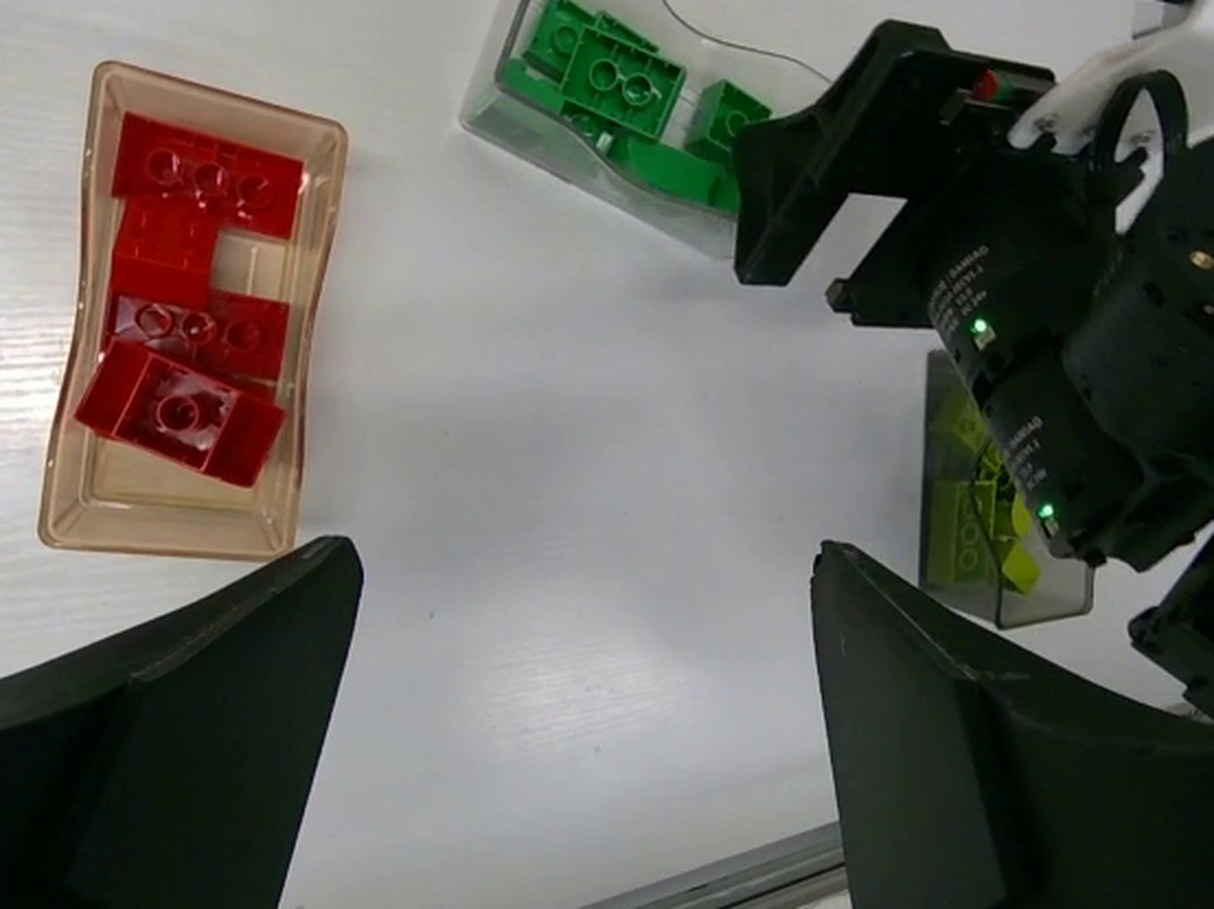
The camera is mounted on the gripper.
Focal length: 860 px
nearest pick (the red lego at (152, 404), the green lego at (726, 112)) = red lego
